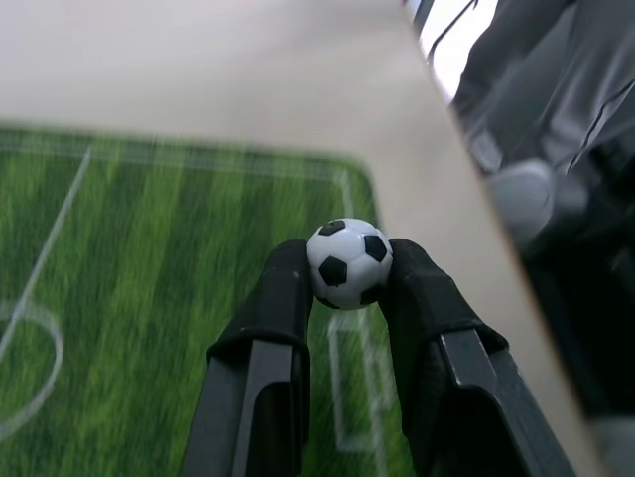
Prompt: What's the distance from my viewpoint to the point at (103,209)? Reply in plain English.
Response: The point at (103,209) has a depth from the camera of 14.3 cm.

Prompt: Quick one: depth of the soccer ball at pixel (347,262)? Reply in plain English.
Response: The range from the camera to the soccer ball at pixel (347,262) is 8.4 cm.

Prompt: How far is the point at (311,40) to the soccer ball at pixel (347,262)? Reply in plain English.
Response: The actual distance between the point at (311,40) and the soccer ball at pixel (347,262) is close to 19.7 cm.

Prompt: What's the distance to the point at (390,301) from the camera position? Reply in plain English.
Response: The z-distance from the camera to the point at (390,301) is 8.5 cm.

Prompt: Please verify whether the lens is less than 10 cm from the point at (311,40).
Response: no

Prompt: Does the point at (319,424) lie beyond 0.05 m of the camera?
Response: yes

